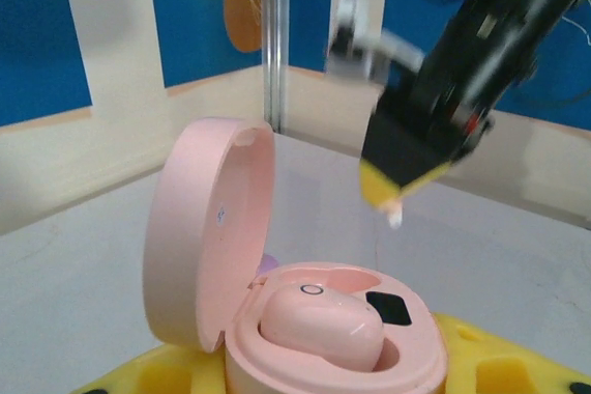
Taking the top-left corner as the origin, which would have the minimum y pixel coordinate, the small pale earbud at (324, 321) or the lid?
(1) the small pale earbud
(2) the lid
2
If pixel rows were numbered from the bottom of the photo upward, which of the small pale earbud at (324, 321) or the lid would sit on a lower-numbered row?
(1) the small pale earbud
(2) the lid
1
